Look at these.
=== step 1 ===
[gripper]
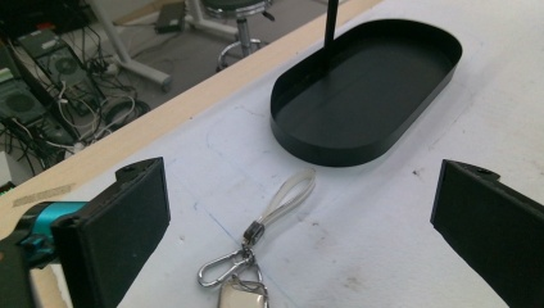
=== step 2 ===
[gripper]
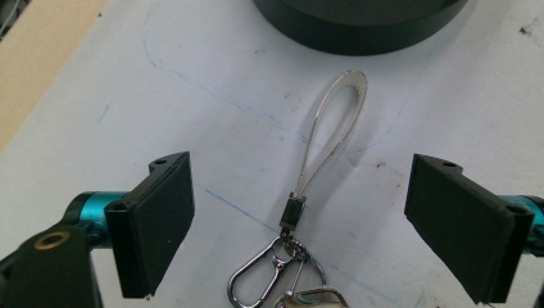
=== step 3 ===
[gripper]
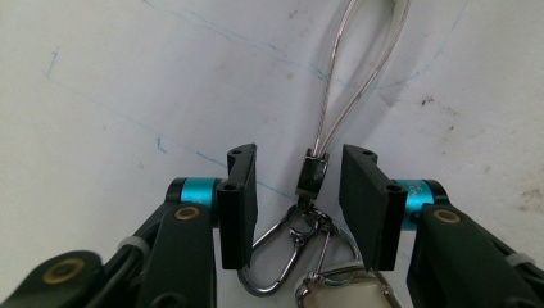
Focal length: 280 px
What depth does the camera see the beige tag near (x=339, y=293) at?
About 10.9 cm from the camera.

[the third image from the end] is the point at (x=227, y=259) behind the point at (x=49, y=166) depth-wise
no

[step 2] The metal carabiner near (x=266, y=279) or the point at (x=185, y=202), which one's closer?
The point at (x=185, y=202), I think.

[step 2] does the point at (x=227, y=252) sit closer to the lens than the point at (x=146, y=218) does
no

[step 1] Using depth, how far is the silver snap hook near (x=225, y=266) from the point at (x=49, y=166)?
~136.1 cm

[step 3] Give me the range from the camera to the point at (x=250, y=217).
Approximately 8.4 cm.

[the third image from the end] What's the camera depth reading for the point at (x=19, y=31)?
201.9 cm from the camera.

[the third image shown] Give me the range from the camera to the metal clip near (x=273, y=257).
Roughly 12.5 cm.

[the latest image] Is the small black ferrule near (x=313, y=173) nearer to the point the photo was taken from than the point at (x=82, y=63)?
yes

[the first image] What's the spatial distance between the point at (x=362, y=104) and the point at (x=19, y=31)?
Looks like 269.9 cm.

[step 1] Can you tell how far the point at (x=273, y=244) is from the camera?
That's 24.2 cm.

